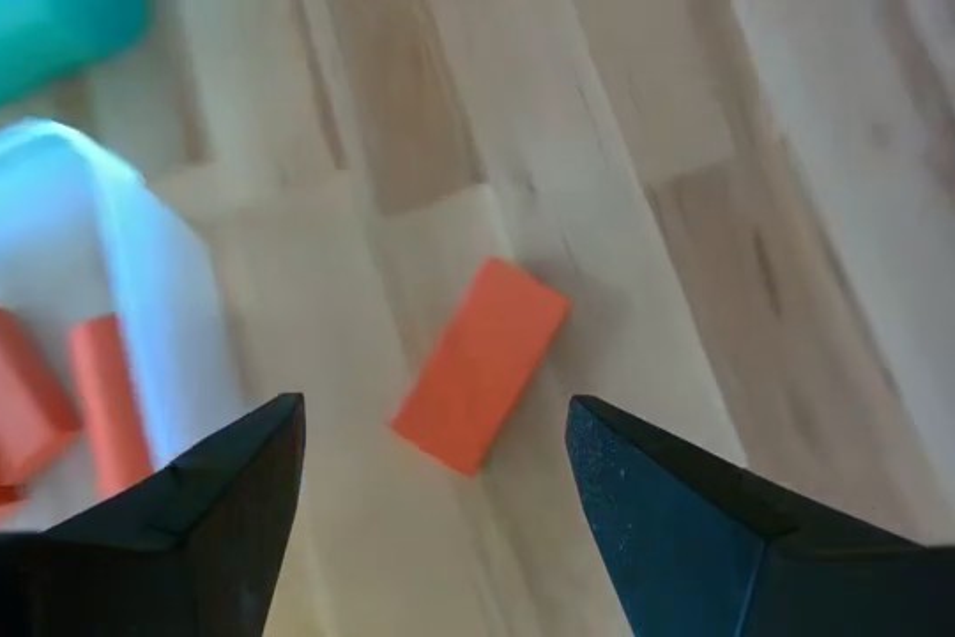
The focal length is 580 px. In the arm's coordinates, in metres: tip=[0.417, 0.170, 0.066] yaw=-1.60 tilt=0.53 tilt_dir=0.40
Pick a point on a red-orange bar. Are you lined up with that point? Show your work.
Red-orange bar: pixel (480, 365)
Going straight down, the gripper lands at: (480, 416)
Error right in the image ≈ 0.001 m
Error up in the image ≈ 0.015 m
Image right, in the arm's axes = (cos(yaw), sin(yaw)) = (cos(-1.60), sin(-1.60)) = (-0.029, -1.000)
Image up, in the arm's axes = (-sin(yaw), cos(yaw)) = (1.000, -0.029)
Move = error right * image right + error up * image up = 0.001 * (-0.029, -1.000) + 0.015 * (1.000, -0.029) = (0.015, -0.001) m
Target = tip + move = (0.417, 0.170) + (0.015, -0.001) = (0.432, 0.169) m
Distance to move = sqrt(0.015^2 + (-0.001)^2) = 0.015 m
Lined up (within 0.02 m)? 0.015 < 0.02, so yes
